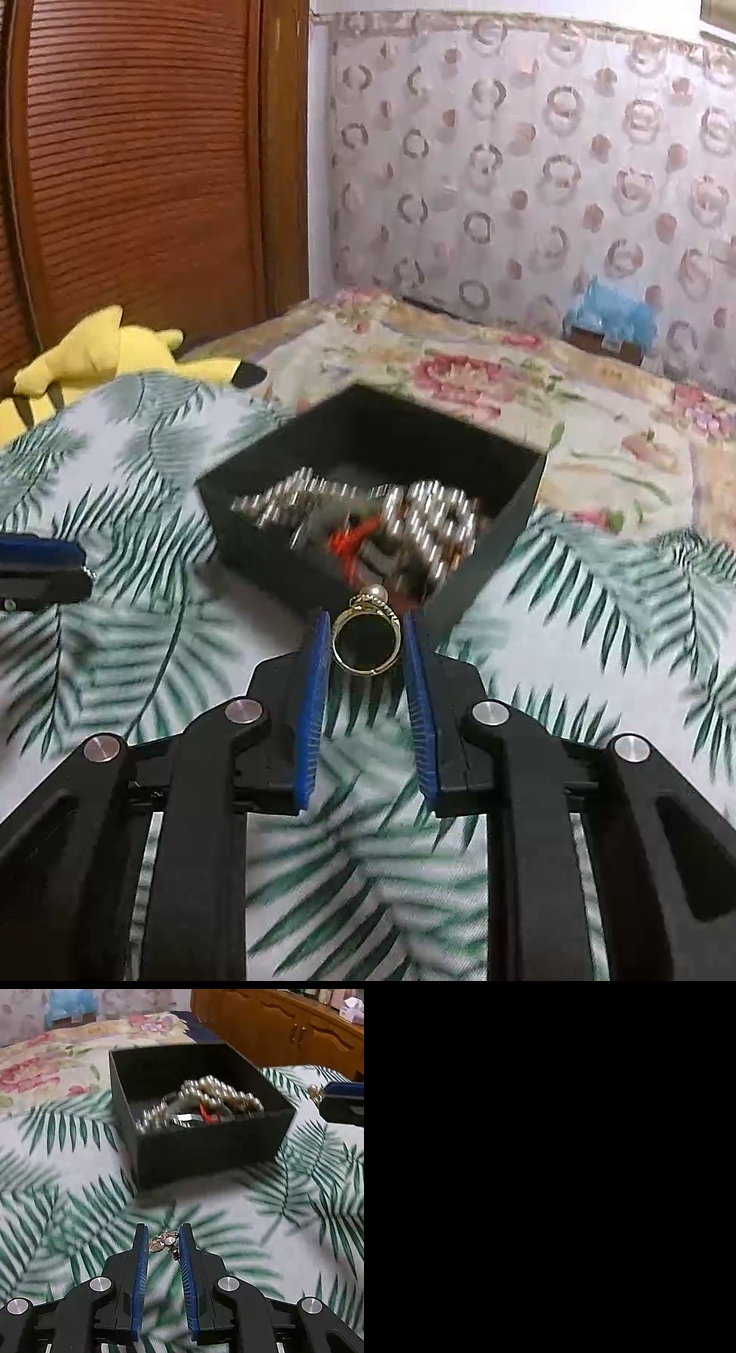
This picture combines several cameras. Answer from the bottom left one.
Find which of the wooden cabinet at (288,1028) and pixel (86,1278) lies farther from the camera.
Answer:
The wooden cabinet at (288,1028), by depth.
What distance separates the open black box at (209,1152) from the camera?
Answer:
Its depth is about 19.6 centimetres.
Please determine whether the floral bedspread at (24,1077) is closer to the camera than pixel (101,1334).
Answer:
No.
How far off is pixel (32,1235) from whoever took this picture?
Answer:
About 16.8 centimetres from the camera.
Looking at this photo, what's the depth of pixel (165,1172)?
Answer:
I'd say 19.8 centimetres.
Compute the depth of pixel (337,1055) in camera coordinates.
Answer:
That's 107.5 centimetres.
